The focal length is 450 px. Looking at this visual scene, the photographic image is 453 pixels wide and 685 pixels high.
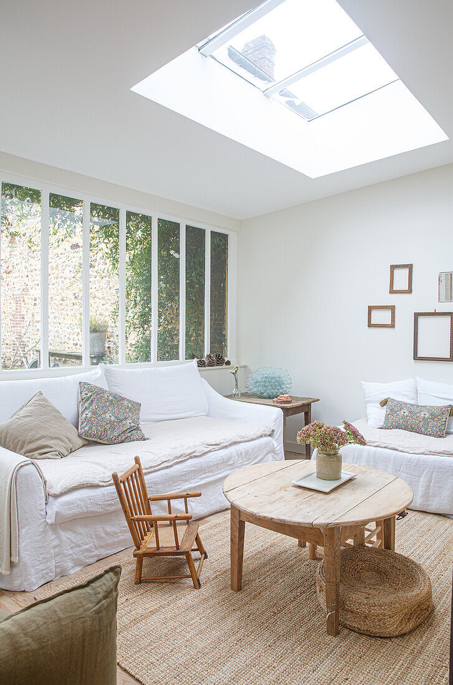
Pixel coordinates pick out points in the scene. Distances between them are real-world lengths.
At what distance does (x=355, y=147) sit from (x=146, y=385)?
2.58 metres

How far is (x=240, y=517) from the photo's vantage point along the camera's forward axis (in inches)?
83.4

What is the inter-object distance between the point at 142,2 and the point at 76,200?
7.07ft

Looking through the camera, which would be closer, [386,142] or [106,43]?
[106,43]

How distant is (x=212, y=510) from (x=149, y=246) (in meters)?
2.54

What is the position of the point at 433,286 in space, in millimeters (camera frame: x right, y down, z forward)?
(1746, -474, 3807)

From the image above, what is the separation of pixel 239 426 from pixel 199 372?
101 centimetres

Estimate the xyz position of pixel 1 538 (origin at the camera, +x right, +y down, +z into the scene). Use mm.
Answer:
(-1063, 926, 2139)

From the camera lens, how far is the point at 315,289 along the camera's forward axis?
4613mm

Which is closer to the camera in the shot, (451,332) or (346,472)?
(346,472)

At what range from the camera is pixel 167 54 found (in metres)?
2.23

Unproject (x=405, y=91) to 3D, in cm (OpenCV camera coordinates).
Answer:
(131, -182, 329)

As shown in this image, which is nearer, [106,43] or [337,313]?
[106,43]

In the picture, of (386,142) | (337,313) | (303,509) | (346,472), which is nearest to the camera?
(303,509)

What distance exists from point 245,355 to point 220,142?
2.63 m

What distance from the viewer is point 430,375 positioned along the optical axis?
12.5 feet

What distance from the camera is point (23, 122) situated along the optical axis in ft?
9.41

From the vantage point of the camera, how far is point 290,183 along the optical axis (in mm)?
4043

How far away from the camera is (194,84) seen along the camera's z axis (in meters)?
2.81

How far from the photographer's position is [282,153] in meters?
3.55

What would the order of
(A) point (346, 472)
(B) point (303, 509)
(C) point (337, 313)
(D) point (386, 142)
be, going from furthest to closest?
(C) point (337, 313), (D) point (386, 142), (A) point (346, 472), (B) point (303, 509)

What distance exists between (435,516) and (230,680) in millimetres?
2022

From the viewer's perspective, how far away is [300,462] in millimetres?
2656
